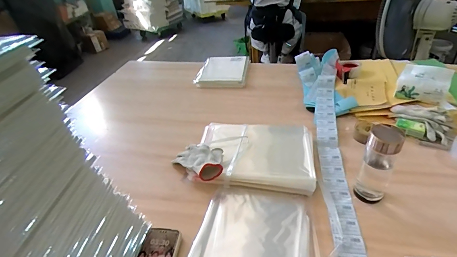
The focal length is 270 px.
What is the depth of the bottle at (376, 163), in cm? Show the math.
Edges: (391, 126), (368, 201)
Physical span ≈ 17.7 cm
Span in pixels = sqrt((391 - 368)^2 + (201 - 126)^2) = 78 px
Depth = focal length * physical span / span in pixels = 270 * 17.7 / 78 = 61.3 cm
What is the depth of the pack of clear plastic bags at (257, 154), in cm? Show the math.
Edges: (199, 142), (312, 146)
Physical span ≈ 32.3 cm
Span in pixels = sqrt((312 - 199)^2 + (146 - 142)^2) = 113 px
Depth = focal length * physical span / span in pixels = 270 * 32.3 / 113 = 77.2 cm
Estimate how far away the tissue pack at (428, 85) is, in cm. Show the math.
Edges: (397, 78), (451, 86)
Physical span ≈ 18.3 cm
Span in pixels = sqrt((451 - 397)^2 + (86 - 78)^2) = 55 px
Depth = focal length * physical span / span in pixels = 270 * 18.3 / 55 = 89.8 cm
